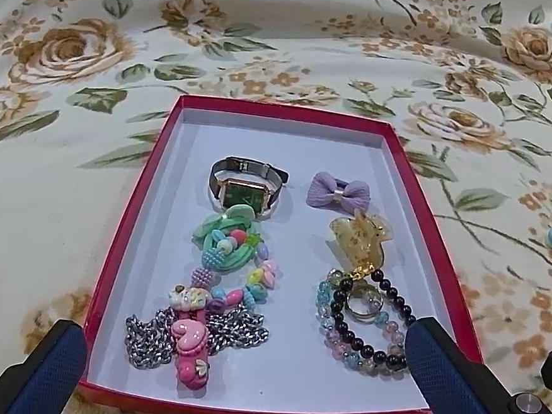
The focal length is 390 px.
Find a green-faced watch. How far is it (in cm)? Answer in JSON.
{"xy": [230, 190], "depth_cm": 28.2}
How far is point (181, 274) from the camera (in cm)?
24.4
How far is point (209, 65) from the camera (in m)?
0.519
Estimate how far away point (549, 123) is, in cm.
49.2
